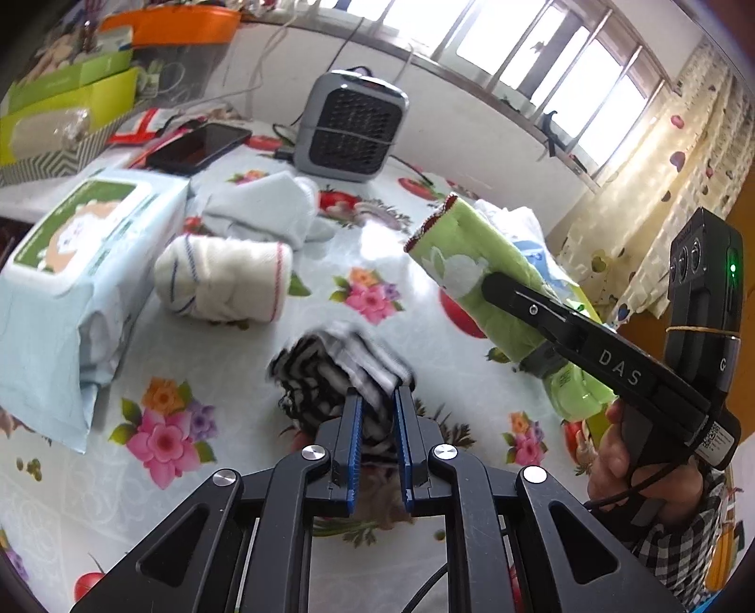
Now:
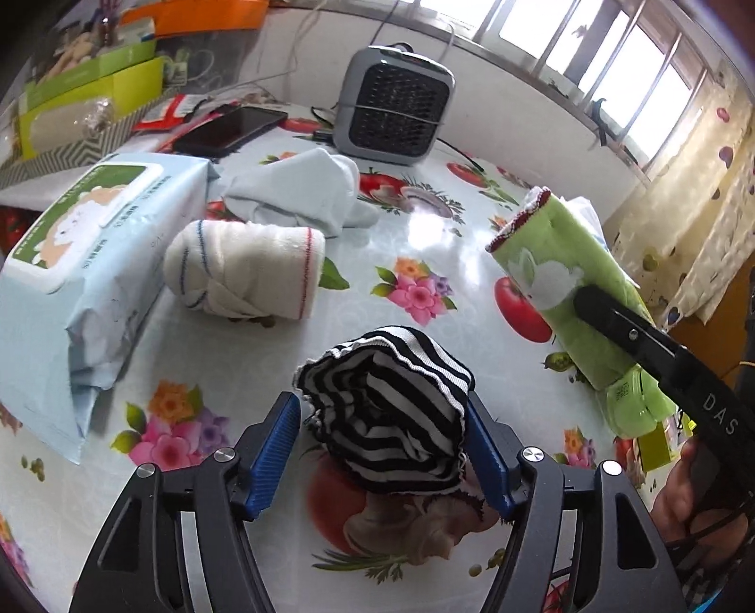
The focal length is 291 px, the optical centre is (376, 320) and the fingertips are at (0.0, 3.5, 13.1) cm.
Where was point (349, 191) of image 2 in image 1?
[310, 210]
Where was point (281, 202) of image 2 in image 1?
[251, 220]
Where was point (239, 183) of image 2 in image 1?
[214, 202]
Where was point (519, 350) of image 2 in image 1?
[463, 345]
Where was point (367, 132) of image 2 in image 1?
[326, 152]
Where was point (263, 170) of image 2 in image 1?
[235, 191]
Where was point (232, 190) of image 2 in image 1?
[209, 208]
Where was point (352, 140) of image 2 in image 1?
[312, 159]
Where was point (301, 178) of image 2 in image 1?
[269, 199]
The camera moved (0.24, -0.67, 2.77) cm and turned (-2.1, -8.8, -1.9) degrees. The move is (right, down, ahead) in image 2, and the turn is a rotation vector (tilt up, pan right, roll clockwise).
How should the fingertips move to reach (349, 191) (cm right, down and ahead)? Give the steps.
In image 1: (310, 210)
Lens distortion: too large to triangulate
Estimated depth: about 15.8 cm
Right of the camera: about -1.6 cm
Down from the camera: about -7.6 cm
Offset = (right, down, depth) - fingertips = (-1.6, -7.6, 15.8) - (0.0, 3.5, 13.1) = (-1.6, -11.1, 2.7) cm
Between the fingers? no
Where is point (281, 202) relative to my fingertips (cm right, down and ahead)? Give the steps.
In image 1: (251, 220)
Lens distortion: too large to triangulate
Estimated depth: about 15.4 cm
Right of the camera: about -5.6 cm
Down from the camera: about -6.9 cm
Offset = (right, down, depth) - fingertips = (-5.6, -6.9, 15.4) - (0.0, 3.5, 13.1) = (-5.6, -10.4, 2.3) cm
Between the fingers? no
